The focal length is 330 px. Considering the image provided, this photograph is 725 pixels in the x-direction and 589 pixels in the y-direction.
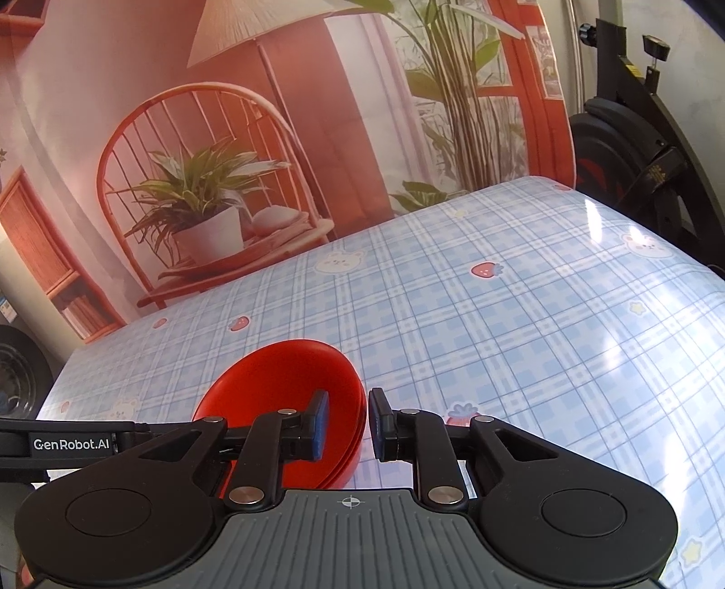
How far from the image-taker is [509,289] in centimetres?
29.7

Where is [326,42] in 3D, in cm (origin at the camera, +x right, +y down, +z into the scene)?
(-3.3, -45.2, 42.9)

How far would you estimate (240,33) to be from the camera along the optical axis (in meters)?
0.394

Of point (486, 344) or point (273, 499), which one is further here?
point (486, 344)

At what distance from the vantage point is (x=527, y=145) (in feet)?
1.823

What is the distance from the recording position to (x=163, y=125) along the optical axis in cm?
47.8

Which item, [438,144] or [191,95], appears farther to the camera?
[438,144]

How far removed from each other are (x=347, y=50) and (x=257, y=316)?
459 millimetres

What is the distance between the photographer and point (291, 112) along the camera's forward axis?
509mm

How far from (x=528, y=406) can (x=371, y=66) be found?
0.560 meters

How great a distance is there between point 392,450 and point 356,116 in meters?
0.588

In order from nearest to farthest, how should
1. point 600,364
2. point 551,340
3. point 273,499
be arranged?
point 273,499, point 600,364, point 551,340

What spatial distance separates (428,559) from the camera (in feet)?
0.135

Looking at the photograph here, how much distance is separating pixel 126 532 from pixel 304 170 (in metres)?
0.627

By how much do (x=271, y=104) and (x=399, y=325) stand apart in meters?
0.446

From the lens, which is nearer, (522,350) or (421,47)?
(522,350)

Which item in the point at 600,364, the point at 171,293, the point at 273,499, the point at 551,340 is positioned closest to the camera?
the point at 273,499

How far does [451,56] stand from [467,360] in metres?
0.539

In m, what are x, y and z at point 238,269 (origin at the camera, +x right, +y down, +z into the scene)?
(-0.223, -0.097, 0.681)

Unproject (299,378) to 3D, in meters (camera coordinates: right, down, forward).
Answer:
(-0.029, 0.039, 0.213)

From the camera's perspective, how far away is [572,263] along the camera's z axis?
288 mm

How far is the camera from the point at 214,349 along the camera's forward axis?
0.390 meters

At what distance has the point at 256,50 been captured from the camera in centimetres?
42.1
